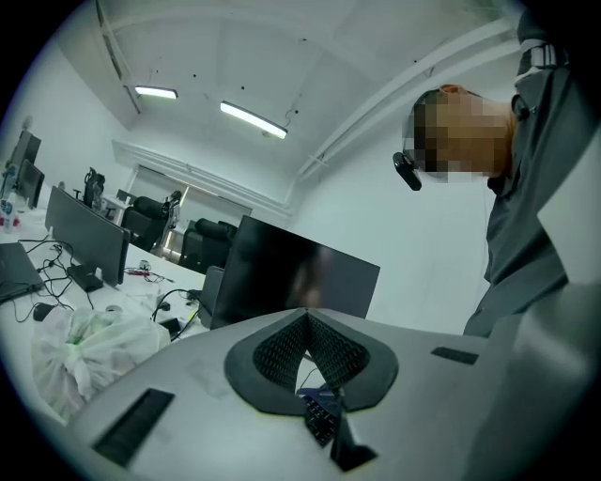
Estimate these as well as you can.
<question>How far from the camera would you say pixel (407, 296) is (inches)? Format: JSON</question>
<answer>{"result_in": 29.8}</answer>
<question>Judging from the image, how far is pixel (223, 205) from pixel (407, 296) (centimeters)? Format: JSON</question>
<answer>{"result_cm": 337.6}</answer>
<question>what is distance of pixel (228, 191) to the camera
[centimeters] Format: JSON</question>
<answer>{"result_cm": 269.7}</answer>
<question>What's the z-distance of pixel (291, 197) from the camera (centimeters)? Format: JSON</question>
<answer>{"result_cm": 296.8}</answer>
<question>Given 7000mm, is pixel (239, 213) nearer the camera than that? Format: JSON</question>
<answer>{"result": true}</answer>
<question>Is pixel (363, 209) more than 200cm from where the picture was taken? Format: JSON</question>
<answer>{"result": false}</answer>
